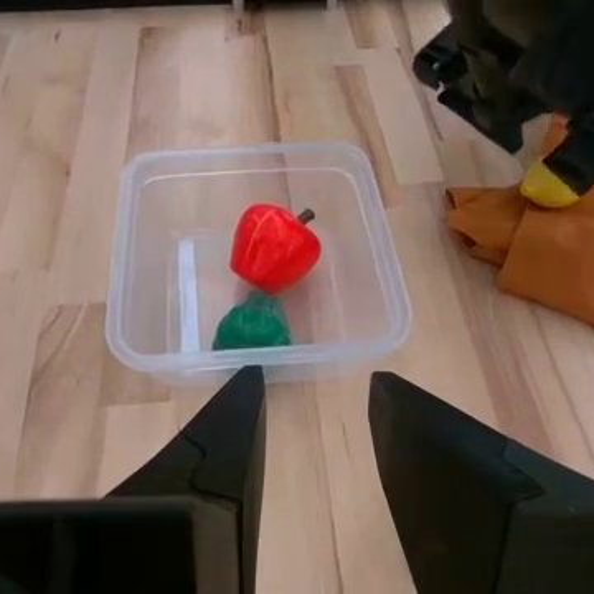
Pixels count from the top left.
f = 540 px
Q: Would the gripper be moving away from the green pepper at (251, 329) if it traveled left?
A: no
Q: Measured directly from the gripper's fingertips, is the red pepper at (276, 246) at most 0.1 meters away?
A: no
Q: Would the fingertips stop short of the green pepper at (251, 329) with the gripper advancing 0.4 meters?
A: no
